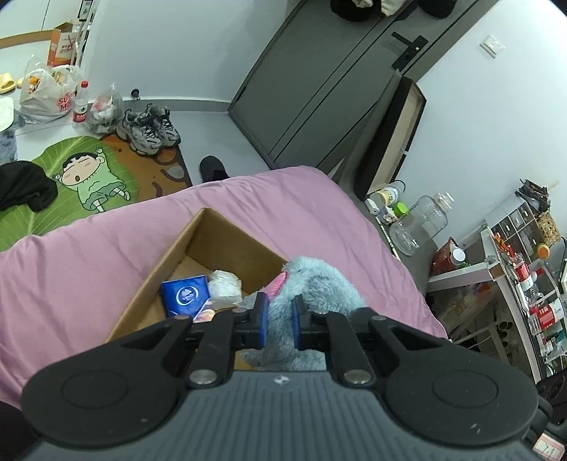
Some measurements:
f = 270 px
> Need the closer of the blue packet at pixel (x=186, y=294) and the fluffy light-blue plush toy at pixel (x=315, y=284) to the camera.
fluffy light-blue plush toy
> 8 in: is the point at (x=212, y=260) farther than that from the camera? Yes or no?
Yes.
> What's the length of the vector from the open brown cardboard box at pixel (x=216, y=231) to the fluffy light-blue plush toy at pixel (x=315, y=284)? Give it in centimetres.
17.1
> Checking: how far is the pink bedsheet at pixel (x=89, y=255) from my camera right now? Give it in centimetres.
24.7
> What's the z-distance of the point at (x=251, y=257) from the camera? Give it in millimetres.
305
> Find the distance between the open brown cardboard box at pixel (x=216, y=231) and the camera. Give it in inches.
11.6
